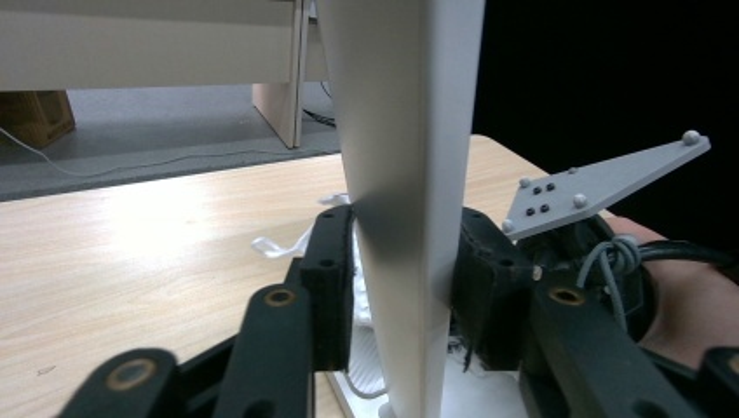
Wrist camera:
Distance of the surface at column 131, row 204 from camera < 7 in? No.
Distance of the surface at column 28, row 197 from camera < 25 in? No.
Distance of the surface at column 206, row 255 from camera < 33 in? Yes.
